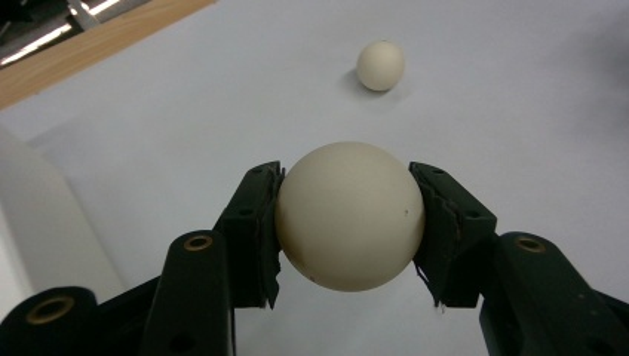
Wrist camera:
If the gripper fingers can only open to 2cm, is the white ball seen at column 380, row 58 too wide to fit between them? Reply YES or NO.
YES.
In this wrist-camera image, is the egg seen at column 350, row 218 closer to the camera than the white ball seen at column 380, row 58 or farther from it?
Closer.
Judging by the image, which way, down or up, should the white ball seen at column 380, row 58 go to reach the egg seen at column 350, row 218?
Down.
